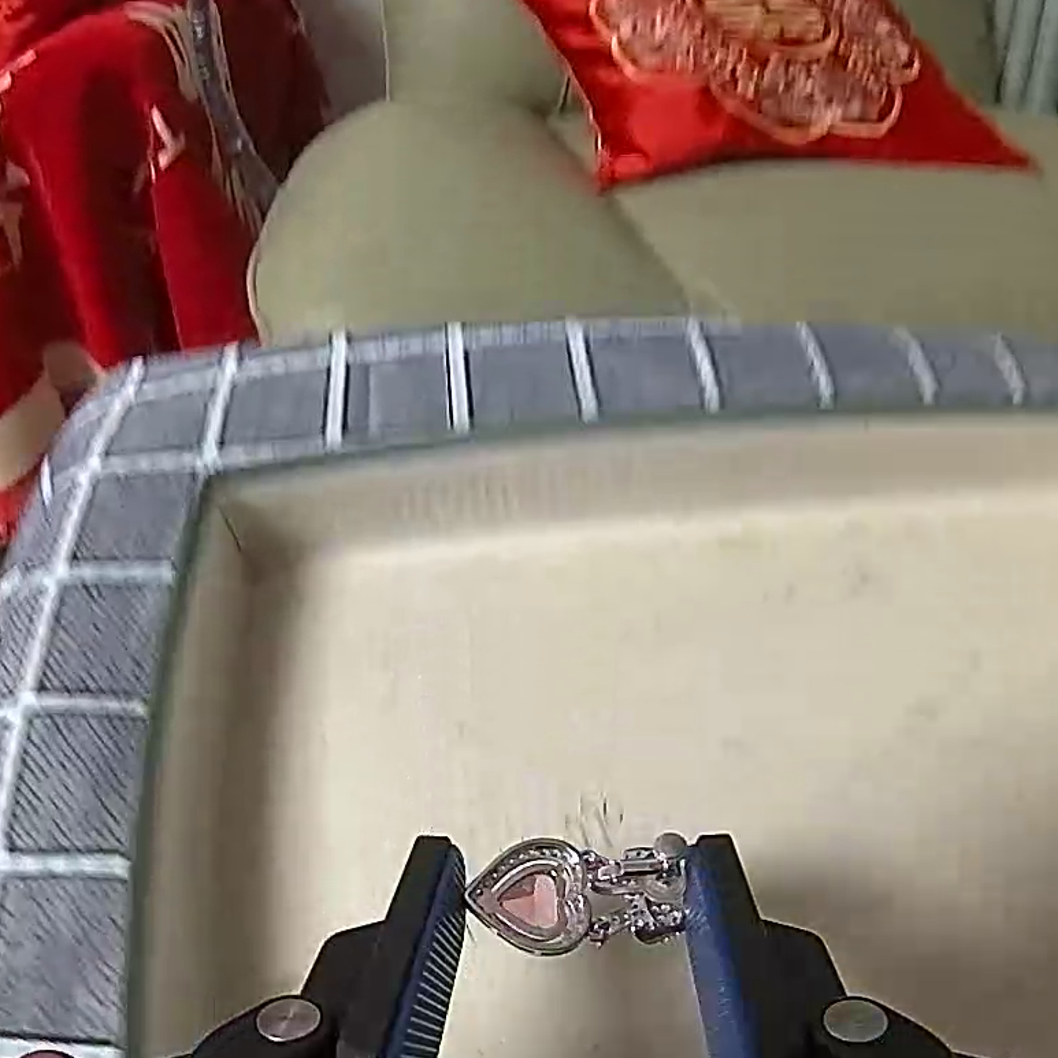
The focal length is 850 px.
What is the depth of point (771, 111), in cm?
58.4
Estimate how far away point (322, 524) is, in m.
0.20
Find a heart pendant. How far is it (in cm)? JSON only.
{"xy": [531, 897], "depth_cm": 12.6}
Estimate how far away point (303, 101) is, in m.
1.00
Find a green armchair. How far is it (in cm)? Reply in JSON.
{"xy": [446, 199], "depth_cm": 48.2}
